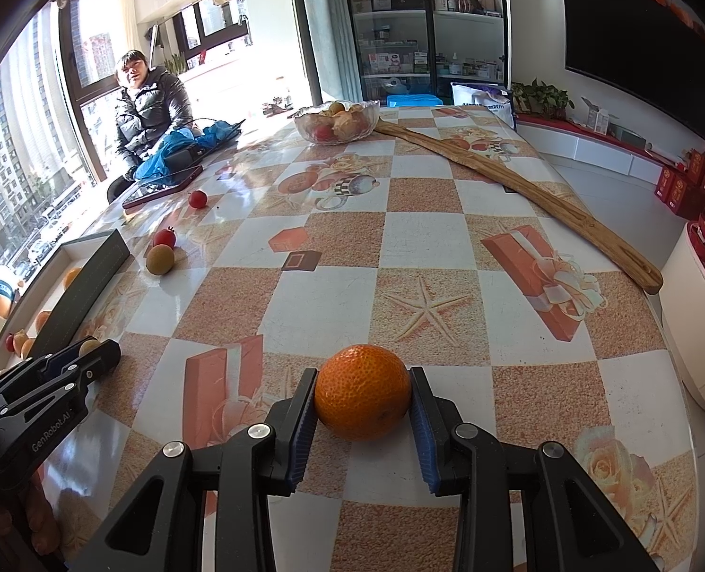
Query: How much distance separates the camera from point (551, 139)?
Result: Depth: 1364 mm.
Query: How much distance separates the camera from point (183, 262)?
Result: Depth: 220 mm.
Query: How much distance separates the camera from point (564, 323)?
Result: Depth: 130 mm.
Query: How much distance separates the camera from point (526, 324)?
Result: Depth: 134 mm.
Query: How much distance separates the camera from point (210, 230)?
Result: Depth: 249 mm.
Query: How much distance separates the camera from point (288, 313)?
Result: Depth: 163 mm.
